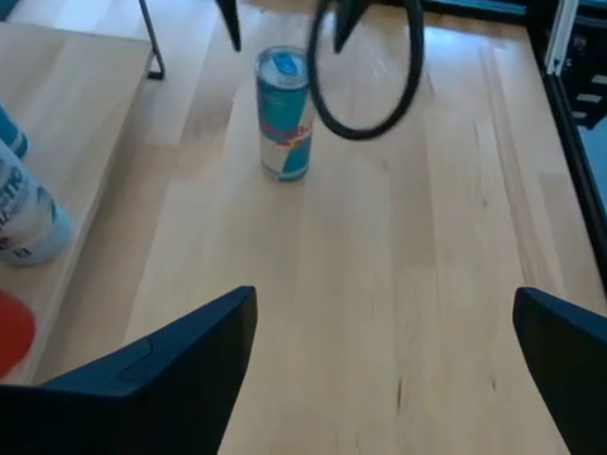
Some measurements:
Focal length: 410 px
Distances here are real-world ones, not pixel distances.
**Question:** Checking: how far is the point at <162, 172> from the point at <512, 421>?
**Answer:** Approx. 16.4 inches.

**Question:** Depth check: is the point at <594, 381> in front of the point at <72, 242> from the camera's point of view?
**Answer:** Yes.

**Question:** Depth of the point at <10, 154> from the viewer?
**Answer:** Approx. 11.1 inches.

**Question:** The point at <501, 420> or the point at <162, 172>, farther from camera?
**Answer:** The point at <162, 172>.

